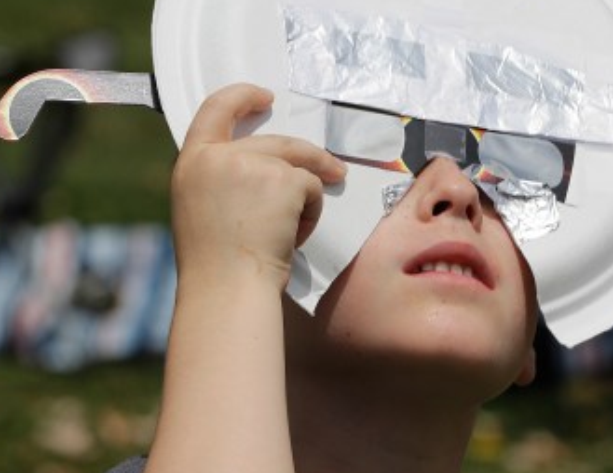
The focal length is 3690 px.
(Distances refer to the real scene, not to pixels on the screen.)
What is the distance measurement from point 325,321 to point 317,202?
16 centimetres

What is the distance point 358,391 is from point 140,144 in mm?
12817

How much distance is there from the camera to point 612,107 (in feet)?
11.7

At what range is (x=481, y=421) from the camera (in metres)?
10.6

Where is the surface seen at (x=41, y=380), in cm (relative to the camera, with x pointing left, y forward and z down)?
(79, 1109, 43)

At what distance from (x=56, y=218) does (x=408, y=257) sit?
10.6 meters

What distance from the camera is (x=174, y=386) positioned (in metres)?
2.89

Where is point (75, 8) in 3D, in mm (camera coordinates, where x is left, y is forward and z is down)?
(1222, 19577, -1208)

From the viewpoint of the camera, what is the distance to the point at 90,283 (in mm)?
11945

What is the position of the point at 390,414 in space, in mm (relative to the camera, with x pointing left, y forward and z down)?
(-76, 3342, 161)

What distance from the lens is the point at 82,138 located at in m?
16.0

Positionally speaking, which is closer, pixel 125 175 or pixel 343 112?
pixel 343 112

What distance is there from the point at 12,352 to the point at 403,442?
8.20m

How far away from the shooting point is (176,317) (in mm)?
2985

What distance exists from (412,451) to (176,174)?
1.44ft

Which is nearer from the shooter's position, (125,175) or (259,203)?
(259,203)

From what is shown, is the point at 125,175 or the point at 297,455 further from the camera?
the point at 125,175

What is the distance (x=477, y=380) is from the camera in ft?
10.8

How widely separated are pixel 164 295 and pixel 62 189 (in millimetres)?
2473

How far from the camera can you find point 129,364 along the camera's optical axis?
1140 centimetres

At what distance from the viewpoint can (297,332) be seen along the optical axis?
3.33 metres
